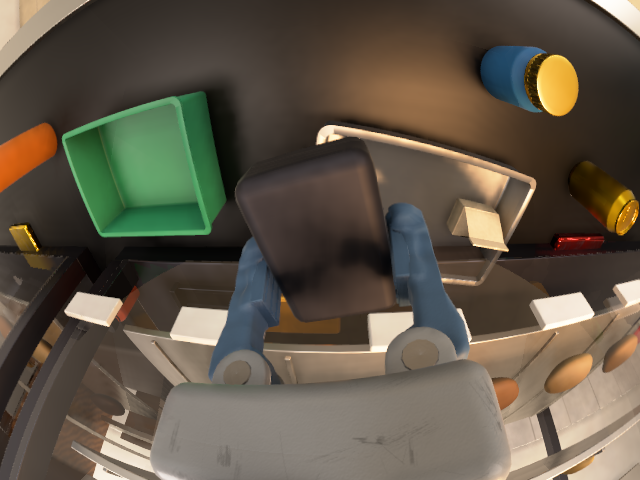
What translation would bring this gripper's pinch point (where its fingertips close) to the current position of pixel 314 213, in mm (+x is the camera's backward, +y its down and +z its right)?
(35, -9, -7)

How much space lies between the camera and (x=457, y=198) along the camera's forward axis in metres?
0.33

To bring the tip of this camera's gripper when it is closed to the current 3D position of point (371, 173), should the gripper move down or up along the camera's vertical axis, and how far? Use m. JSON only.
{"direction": "up", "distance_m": 0.021}

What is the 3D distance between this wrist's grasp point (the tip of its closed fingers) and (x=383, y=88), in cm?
22.1

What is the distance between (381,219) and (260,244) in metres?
0.04

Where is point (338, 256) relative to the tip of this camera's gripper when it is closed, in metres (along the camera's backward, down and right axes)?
(0.026, 0.006, 0.001)

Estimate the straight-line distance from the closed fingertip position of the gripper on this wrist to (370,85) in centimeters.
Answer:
21.8

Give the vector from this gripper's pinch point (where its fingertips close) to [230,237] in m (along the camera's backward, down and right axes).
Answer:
(-0.264, -0.004, -0.137)

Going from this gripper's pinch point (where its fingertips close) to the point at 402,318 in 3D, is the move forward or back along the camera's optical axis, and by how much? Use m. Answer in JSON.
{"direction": "forward", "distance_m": 0.126}

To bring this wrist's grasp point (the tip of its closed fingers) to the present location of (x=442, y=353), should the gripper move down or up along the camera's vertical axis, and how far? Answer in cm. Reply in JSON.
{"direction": "down", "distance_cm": 2.7}

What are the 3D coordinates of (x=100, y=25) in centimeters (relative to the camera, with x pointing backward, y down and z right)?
(-19.1, -27.8, -28.4)

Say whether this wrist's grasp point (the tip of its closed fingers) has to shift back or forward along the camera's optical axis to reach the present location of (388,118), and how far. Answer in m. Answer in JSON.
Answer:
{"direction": "forward", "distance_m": 0.155}

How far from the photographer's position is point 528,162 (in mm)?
288

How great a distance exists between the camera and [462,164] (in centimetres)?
29.9

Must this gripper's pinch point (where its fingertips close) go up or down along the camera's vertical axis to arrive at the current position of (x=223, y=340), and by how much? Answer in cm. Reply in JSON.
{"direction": "down", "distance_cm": 3.3}

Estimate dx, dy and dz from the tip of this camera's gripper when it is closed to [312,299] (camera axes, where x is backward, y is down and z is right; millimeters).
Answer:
(13, 24, -9)

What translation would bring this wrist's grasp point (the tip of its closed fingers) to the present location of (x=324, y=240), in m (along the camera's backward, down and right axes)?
(0.030, 0.000, -0.004)

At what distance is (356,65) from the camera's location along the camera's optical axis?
0.24 metres

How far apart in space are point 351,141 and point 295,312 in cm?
7.4

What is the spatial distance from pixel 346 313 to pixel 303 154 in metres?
0.07
